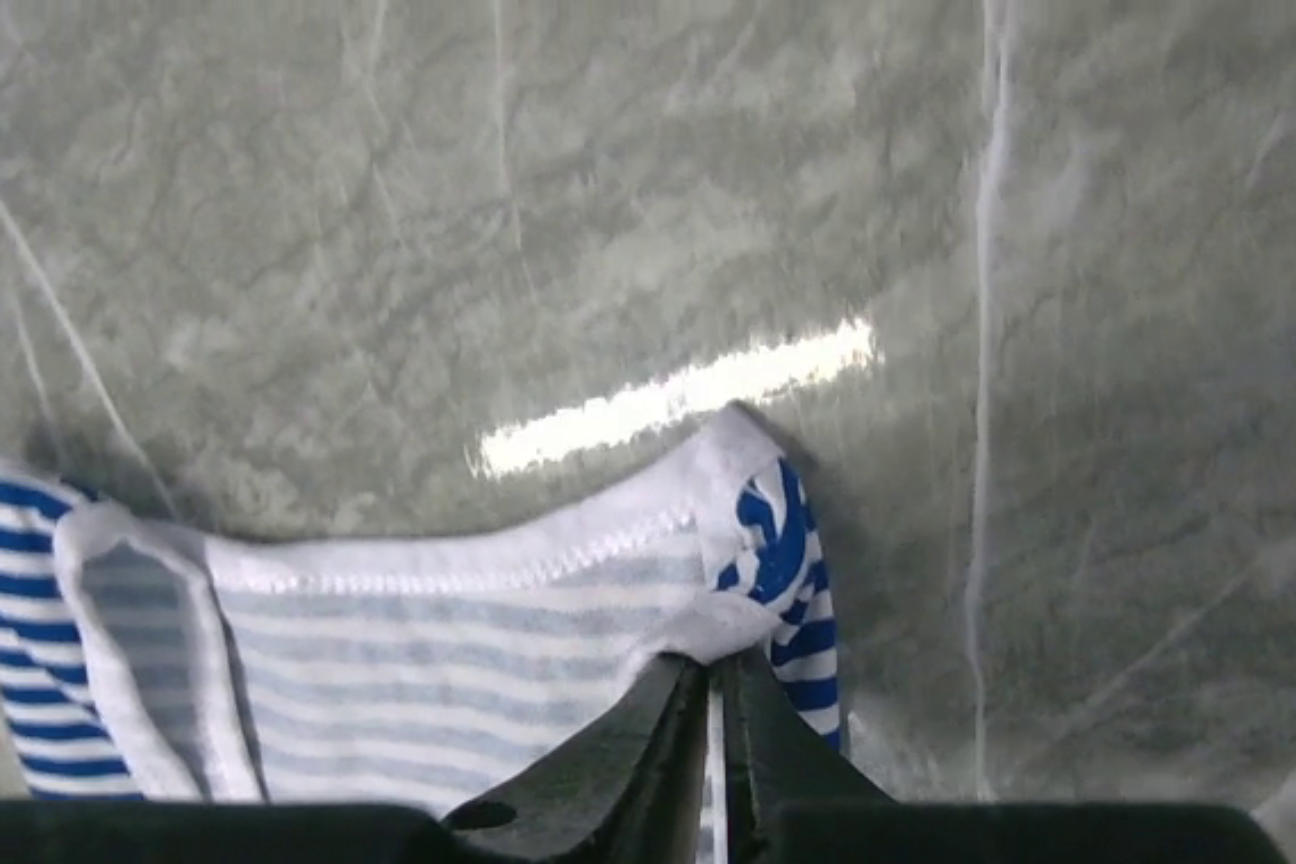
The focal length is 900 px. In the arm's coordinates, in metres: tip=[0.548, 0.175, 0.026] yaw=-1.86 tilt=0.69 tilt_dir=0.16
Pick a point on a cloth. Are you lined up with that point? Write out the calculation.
Cloth: at (185, 665)
Spot straight below the gripper: (714, 652)
Error right in the picture ≈ -0.123 m
Error up in the picture ≈ -0.019 m
Picture right, in the arm's axes = (cos(yaw), sin(yaw)) = (cos(-1.86), sin(-1.86)) = (-0.285, -0.958)
Picture up, in the arm's axes = (-sin(yaw), cos(yaw)) = (0.958, -0.285)
Move = error right · picture right + error up · picture up = -0.123 · (-0.285, -0.958) + (-0.019) · (0.958, -0.285) = (0.017, 0.123) m
Goal = tip + move = (0.548, 0.175) + (0.017, 0.123) = (0.565, 0.298) m
Distance to move = √(0.017² + 0.123²) = 0.124 m
Lined up (within 0.02 m)? 0.124 ≥ 0.02, so no
